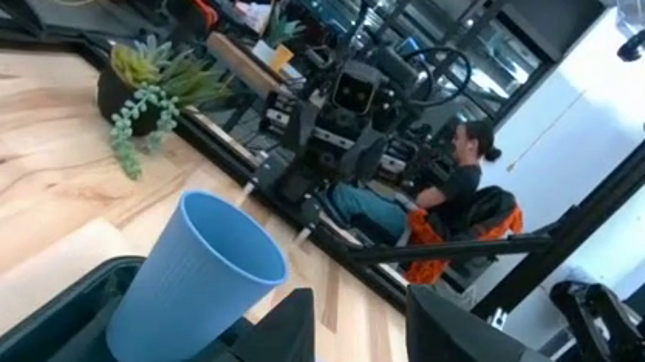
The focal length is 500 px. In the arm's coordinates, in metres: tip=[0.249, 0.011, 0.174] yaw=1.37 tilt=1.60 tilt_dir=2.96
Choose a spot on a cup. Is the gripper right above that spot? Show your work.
Cup: pixel (192, 286)
Where the gripper would land: below the image
Error right in the image ≈ -0.014 m
Error up in the image ≈ 0.160 m
Image right, in the arm's axes = (cos(yaw), sin(yaw)) = (cos(1.37), sin(1.37)) = (0.199, 0.980)
Image up, in the arm's axes = (-sin(yaw), cos(yaw)) = (-0.980, 0.199)
Move = error right * image right + error up * image up = -0.014 * (0.199, 0.980) + 0.160 * (-0.980, 0.199) = (-0.160, 0.018) m
Goal = tip + move = (0.249, 0.011) + (-0.160, 0.018) = (0.089, 0.029) m
Distance to move = sqrt((-0.160)^2 + 0.018^2) = 0.161 m
Lined up (within 0.02 m)? 0.161 >= 0.02, so no
